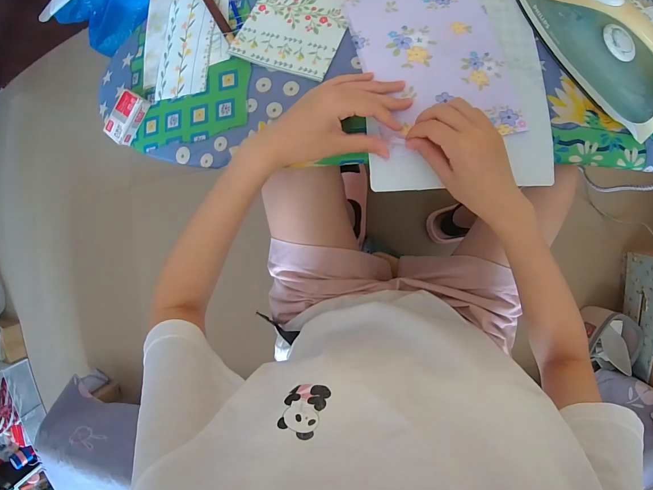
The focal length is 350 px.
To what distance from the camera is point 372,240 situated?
0.815 m

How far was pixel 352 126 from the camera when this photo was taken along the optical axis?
13.40 inches

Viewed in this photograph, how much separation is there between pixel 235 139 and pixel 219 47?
0.119 meters

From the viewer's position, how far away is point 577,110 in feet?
0.987

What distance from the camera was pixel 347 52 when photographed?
334mm

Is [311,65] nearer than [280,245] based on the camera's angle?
Yes

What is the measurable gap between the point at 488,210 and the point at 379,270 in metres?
0.314

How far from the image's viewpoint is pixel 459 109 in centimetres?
28.4

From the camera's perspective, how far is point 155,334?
0.306 metres

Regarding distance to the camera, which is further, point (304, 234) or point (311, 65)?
point (304, 234)

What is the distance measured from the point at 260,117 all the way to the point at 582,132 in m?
0.360

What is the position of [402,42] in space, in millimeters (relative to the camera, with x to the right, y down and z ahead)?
(74, -220, 324)

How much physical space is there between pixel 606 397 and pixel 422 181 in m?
0.762

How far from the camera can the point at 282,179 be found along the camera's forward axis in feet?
1.459

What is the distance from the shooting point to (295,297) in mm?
515

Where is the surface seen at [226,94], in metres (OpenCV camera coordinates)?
(-0.116, -0.166, 0.353)

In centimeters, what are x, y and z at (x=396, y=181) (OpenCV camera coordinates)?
(7.0, -6.5, 34.7)

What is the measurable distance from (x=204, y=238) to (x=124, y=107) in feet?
0.650

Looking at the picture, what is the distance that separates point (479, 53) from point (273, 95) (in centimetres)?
22.6

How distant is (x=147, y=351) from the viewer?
0.298m
